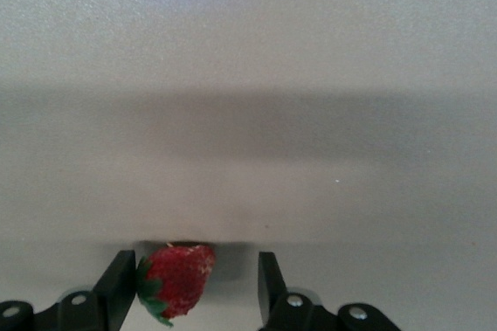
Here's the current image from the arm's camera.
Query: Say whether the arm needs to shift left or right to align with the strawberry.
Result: left
